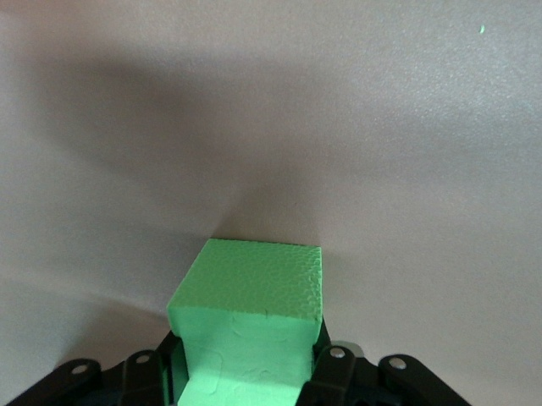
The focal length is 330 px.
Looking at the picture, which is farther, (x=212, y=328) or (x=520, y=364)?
(x=520, y=364)

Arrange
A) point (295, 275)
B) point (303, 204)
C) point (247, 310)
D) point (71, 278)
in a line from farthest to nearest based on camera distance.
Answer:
point (71, 278) → point (303, 204) → point (295, 275) → point (247, 310)

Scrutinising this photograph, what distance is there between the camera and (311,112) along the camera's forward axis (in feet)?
0.484

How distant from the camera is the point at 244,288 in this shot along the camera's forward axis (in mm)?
130

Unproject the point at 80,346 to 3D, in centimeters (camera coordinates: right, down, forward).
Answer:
(-12.9, 9.5, 21.6)

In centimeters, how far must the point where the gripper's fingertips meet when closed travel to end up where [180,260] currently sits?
5.3

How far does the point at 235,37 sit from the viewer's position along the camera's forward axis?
14.1cm

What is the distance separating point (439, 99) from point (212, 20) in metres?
0.103

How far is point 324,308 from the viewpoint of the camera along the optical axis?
18.2 cm

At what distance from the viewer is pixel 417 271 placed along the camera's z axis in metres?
0.168

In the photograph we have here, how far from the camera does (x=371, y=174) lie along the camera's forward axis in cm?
15.4

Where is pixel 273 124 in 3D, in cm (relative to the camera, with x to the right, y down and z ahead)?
(0.0, -3.7, 15.2)

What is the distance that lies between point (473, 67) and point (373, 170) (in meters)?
0.057

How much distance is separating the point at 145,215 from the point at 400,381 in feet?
0.463

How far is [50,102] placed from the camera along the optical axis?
6.35 inches

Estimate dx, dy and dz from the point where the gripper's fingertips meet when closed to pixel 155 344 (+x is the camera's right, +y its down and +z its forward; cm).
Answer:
(-6.4, 2.9, 4.3)

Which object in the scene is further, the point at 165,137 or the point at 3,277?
the point at 3,277

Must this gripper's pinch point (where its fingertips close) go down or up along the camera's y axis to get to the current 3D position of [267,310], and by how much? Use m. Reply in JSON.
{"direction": "up", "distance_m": 0.021}

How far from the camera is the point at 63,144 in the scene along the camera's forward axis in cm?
16.8

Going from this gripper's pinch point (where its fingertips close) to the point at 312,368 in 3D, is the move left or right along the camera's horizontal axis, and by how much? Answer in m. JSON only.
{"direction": "right", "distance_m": 0.025}

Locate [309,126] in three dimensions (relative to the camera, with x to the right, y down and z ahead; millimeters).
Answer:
(17, -36, 150)

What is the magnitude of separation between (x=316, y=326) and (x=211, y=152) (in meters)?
0.093

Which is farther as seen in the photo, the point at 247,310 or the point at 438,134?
the point at 438,134

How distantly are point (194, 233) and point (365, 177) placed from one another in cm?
9.3

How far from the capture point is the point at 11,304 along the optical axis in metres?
0.210

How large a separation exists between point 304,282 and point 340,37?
0.103 meters

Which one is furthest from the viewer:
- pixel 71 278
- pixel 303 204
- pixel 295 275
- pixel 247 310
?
pixel 71 278
